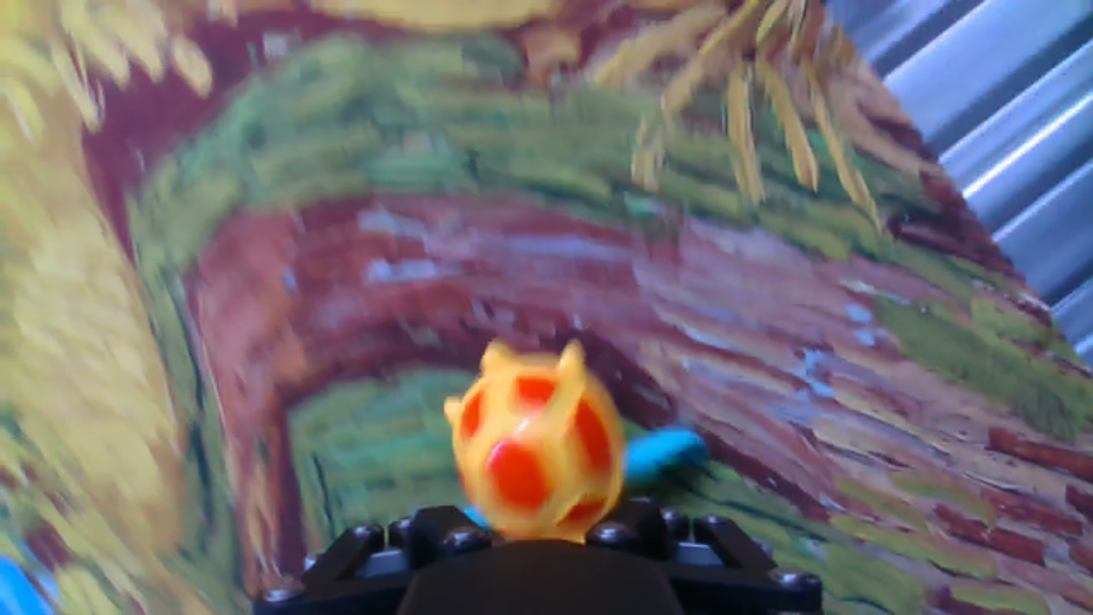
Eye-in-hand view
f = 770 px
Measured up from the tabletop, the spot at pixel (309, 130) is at 0 millimetres.
